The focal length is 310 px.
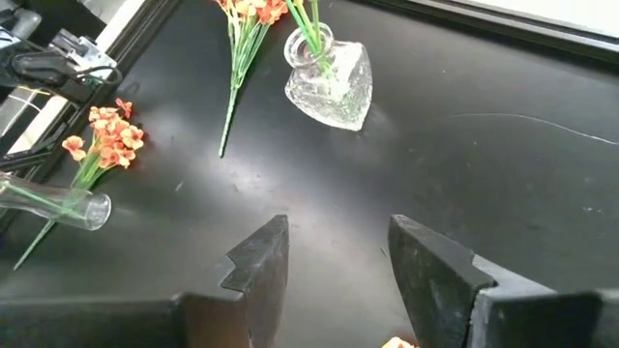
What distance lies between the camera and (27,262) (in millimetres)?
536

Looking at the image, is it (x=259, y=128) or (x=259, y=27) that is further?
(x=259, y=27)

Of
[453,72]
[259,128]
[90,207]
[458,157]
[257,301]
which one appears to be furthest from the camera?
[90,207]

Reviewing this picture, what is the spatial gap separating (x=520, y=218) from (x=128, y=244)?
499 mm

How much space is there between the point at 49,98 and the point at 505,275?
90.5cm

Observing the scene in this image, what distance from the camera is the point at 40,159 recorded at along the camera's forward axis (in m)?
0.58

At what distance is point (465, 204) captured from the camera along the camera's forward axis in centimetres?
30.3

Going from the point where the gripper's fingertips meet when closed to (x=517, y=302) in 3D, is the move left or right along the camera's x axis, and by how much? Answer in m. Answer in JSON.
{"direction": "right", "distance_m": 0.022}

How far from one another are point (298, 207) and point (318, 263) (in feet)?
0.23

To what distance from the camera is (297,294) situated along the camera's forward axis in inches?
13.28

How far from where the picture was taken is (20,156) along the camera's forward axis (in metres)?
0.56

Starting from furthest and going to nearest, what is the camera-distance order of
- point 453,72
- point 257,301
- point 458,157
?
point 453,72 > point 458,157 > point 257,301

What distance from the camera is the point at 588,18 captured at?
306mm

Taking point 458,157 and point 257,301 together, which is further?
point 458,157

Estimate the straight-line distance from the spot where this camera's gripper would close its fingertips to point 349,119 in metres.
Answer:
0.23

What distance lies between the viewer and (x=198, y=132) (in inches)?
18.71

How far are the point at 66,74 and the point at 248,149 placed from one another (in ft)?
1.30

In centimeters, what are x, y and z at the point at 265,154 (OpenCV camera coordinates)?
(-6.6, -2.7, 41.4)

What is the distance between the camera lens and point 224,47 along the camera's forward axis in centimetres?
51.7

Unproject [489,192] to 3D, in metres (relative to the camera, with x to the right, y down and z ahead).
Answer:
(0.166, 0.017, 0.298)

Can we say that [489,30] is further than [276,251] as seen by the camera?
Yes

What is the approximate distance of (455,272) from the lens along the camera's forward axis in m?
0.07

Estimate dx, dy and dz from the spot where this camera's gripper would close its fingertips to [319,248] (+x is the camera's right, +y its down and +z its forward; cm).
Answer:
(-0.6, 6.3, 23.5)

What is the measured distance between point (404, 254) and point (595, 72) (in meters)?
0.34

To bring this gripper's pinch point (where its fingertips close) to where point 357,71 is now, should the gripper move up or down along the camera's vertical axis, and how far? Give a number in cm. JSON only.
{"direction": "up", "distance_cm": 11.8}

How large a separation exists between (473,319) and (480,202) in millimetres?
270

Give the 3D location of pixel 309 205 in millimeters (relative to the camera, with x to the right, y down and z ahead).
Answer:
(-8, 36, 366)
